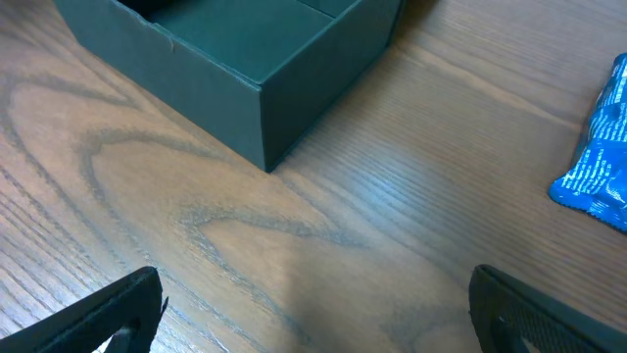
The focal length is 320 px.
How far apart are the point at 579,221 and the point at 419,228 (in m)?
0.12

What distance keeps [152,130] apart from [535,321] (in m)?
0.24

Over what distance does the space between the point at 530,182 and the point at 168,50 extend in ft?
0.86

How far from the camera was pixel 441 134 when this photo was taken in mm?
248

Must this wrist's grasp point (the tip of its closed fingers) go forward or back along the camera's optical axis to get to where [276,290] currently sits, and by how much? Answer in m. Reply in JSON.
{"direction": "forward", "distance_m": 0.085}

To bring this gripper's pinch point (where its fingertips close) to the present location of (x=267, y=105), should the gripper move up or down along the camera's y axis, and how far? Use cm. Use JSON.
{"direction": "up", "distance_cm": 7.2}

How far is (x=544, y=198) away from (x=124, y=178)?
0.29 metres

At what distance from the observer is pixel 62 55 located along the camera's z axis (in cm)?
25.9

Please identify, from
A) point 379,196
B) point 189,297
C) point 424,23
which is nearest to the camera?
point 189,297

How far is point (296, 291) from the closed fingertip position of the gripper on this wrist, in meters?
0.09

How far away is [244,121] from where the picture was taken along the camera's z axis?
18.4 cm

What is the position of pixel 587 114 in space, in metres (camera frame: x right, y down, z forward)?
(0.240, -0.053, 0.273)

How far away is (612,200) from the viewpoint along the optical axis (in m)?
0.20

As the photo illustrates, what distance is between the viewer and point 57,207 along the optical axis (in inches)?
7.65

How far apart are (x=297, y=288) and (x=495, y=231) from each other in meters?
0.14

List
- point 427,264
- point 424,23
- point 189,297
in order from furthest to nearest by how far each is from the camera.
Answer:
1. point 424,23
2. point 427,264
3. point 189,297

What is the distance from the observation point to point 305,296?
7.05 inches

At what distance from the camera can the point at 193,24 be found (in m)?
0.29

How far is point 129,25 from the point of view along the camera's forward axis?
191mm

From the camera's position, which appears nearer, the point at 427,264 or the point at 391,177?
the point at 427,264

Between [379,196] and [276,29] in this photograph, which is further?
[276,29]

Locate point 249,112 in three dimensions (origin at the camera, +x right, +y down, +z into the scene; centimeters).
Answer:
(-3.3, -3.4, 17.2)

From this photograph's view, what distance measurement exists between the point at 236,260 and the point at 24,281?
11.4 centimetres

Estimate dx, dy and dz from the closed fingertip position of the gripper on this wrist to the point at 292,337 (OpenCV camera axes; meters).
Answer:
(-0.009, 0.052, 0.073)

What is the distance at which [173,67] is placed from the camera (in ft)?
0.63

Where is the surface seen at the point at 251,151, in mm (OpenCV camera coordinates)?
(-39, -15, 208)
